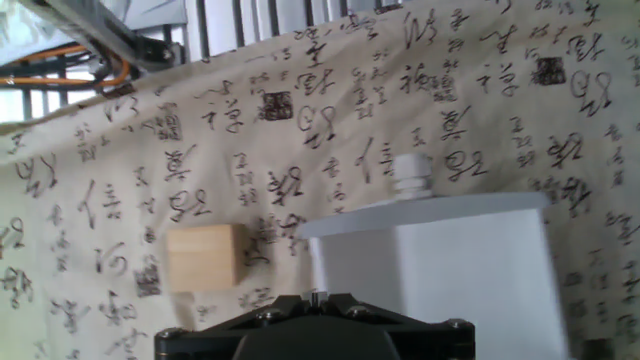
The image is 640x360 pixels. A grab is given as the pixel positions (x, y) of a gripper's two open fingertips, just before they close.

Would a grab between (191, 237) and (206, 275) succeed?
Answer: No

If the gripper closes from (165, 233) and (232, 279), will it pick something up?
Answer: No

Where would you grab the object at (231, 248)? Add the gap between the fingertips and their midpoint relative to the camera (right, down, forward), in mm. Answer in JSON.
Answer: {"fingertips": [[167, 259], [252, 252]], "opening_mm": 85, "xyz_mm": [-113, 80, 452]}

